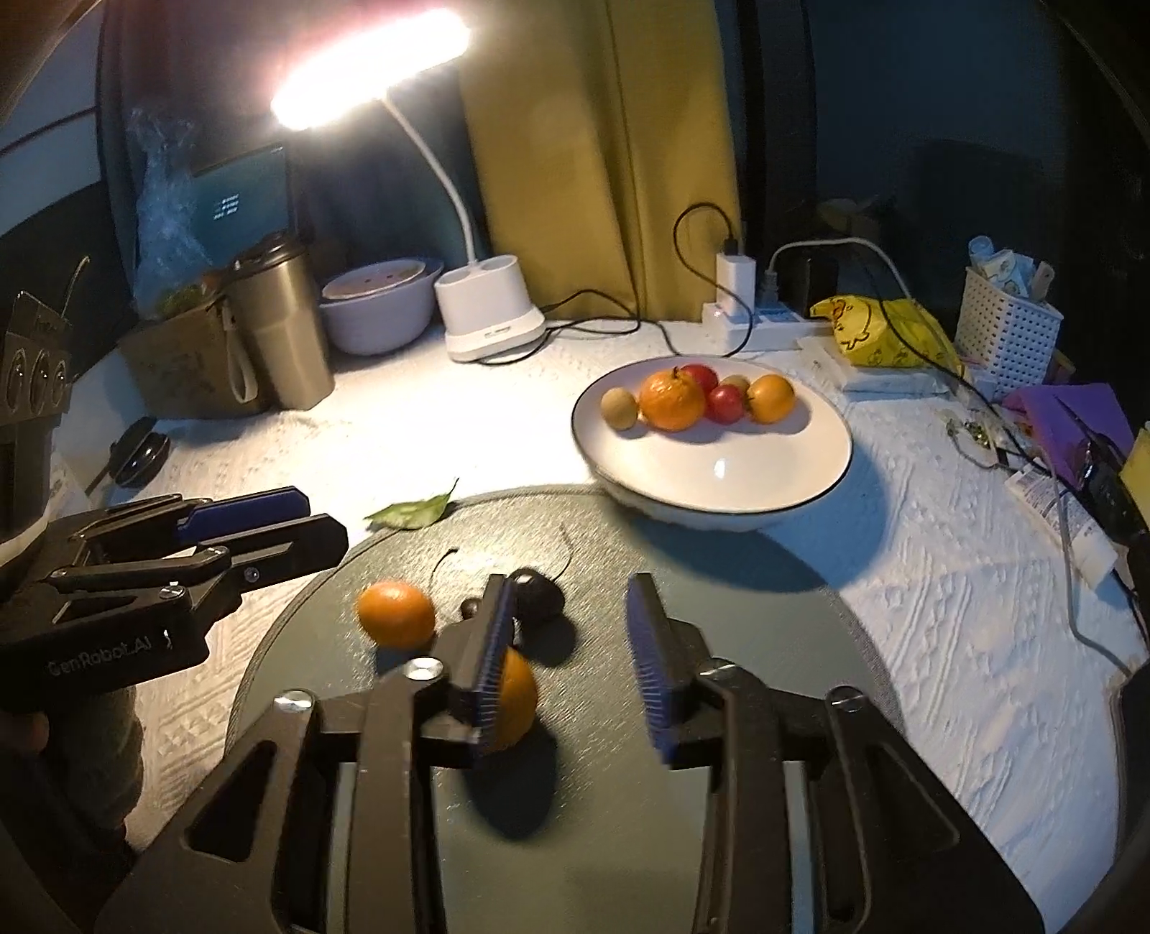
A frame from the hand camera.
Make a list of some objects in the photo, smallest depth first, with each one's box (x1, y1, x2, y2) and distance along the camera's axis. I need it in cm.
1. round gray placemat: [228, 486, 902, 934], 12.4 cm
2. orange fruit: [492, 648, 538, 752], 13.8 cm
3. orange fruit: [356, 580, 436, 650], 17.4 cm
4. dark cherry: [510, 568, 566, 625], 18.4 cm
5. white bowl: [572, 357, 853, 532], 25.4 cm
6. green leaf: [364, 479, 459, 532], 25.8 cm
7. orange fruit: [639, 369, 707, 433], 27.3 cm
8. orange fruit: [747, 374, 796, 425], 27.6 cm
9. red tomato: [706, 385, 745, 425], 28.1 cm
10. red tomato: [680, 364, 719, 396], 30.4 cm
11. yellow plastic package: [811, 295, 965, 376], 30.8 cm
12. white power strip: [702, 303, 832, 353], 38.1 cm
13. white bowl: [319, 259, 443, 356], 40.3 cm

